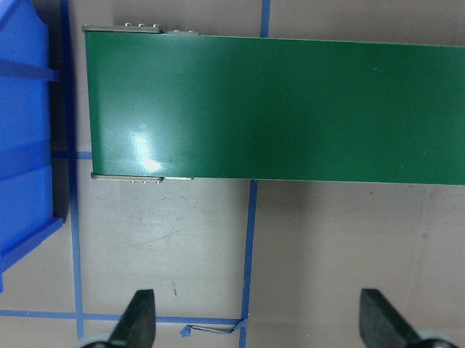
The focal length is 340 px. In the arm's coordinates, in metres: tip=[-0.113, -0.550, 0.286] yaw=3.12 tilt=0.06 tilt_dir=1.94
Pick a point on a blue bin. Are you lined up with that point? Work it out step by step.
Blue bin: pixel (27, 221)
Going straight down, the gripper lands at: (239, 180)
Offset right in the picture ≈ -0.247 m
Offset up in the picture ≈ -0.029 m
Picture right, in the arm's axes = (cos(yaw), sin(yaw)) = (cos(3.12), sin(3.12)) = (-1.000, 0.022)
Picture up, in the arm's axes = (-sin(yaw), cos(yaw)) = (-0.022, -1.000)
Move = offset right * picture right + offset up * picture up = -0.247 * (-1.000, 0.022) + (-0.029) * (-0.022, -1.000) = (0.248, 0.024) m
Target = tip + move = (-0.113, -0.550) + (0.248, 0.024) = (0.135, -0.526) m
Length of the move = sqrt(0.248^2 + 0.024^2) = 0.249 m
Lined up (within 0.02 m)? 0.249 >= 0.02, so no
